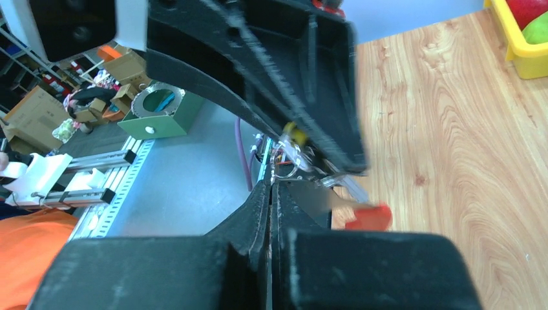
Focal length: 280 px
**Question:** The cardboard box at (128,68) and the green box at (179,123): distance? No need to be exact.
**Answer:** 244 centimeters.

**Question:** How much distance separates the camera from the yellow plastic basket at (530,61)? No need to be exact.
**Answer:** 36 centimeters.

